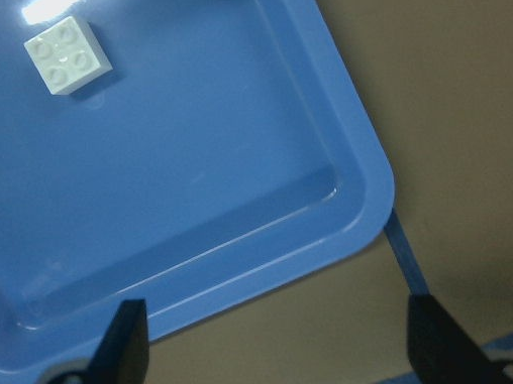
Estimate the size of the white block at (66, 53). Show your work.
Physical size ≈ 3.4 cm
Opposite edges: (51, 27), (84, 84)
Size in the image = sqrt((84 - 51)^2 + (84 - 27)^2) = 66 px
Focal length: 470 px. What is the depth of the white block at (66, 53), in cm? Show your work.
Depth = focal length * physical size / size in the image = 470 * 3.4 / 66 = 24.2 cm
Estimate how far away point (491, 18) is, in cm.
25.0
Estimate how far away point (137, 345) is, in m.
0.13
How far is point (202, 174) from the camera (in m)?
0.27
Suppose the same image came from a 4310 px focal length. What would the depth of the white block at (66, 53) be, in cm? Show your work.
Depth = focal length * physical size / size in the image = 4310 * 3.4 / 66 = 222.0 cm
